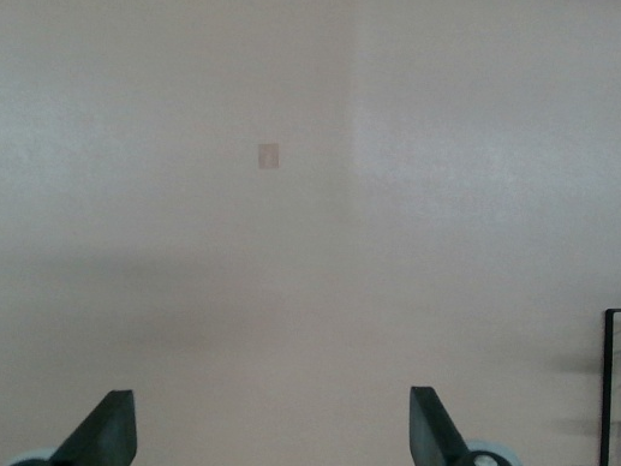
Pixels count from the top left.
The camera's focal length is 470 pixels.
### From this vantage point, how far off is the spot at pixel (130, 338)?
It's 56.6 cm away.

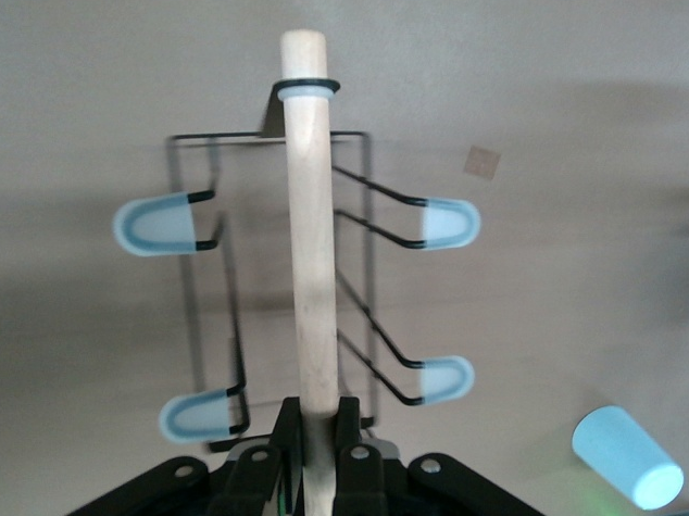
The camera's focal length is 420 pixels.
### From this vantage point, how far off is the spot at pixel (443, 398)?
It's 17.2 cm away.

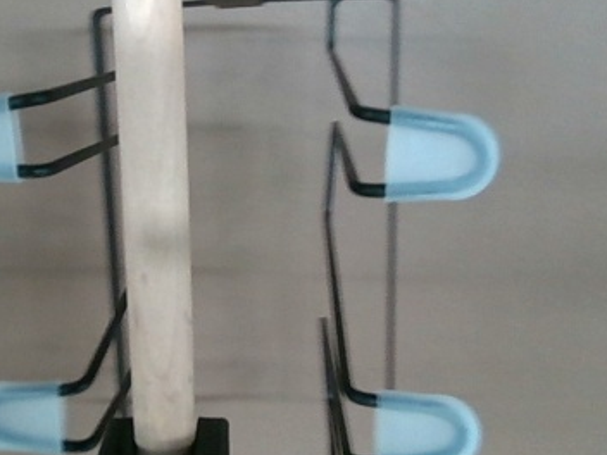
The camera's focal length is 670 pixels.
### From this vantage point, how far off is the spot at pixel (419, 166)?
It's 15.2 cm away.

